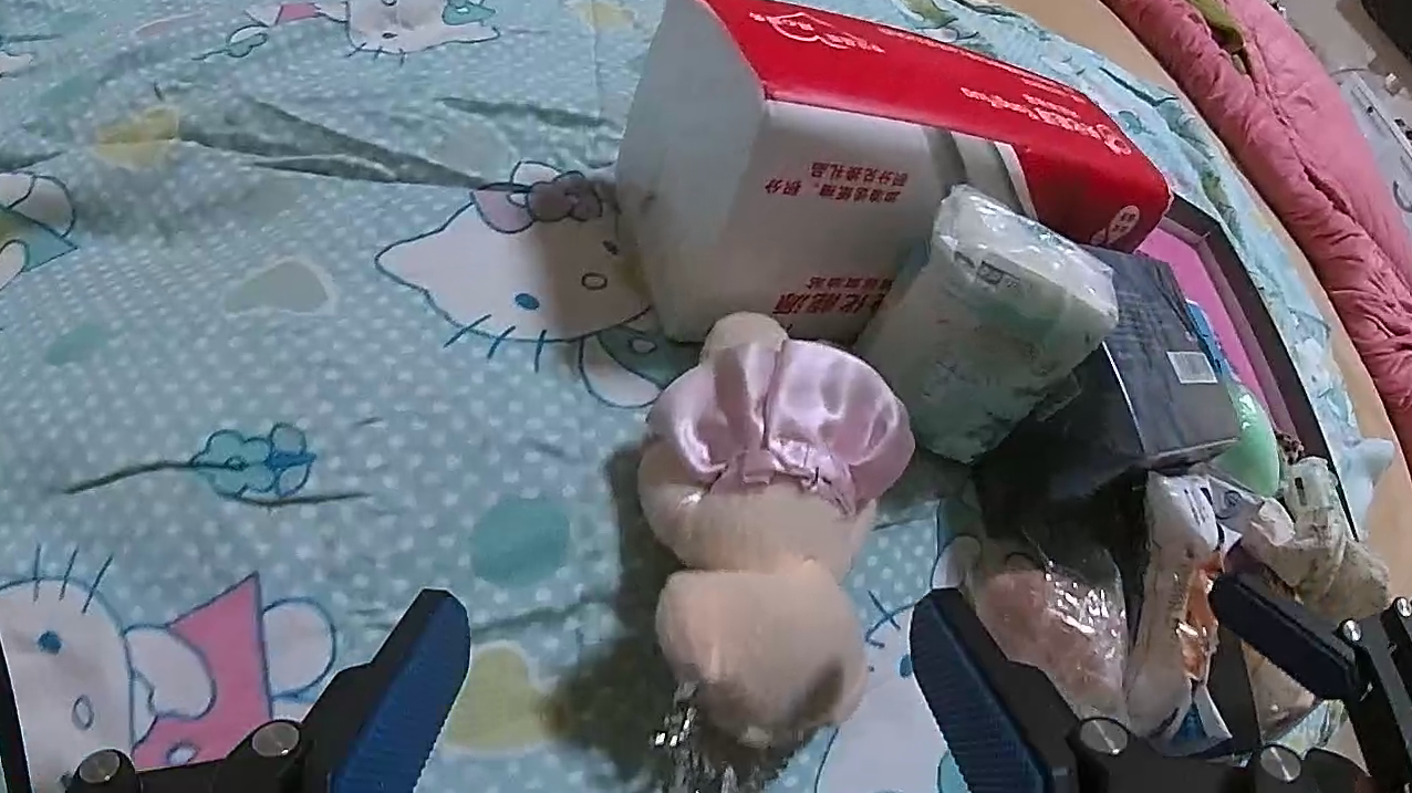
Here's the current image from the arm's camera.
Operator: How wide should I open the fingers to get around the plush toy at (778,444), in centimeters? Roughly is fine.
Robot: 5 cm
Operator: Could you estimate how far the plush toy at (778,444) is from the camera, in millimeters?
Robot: 145 mm
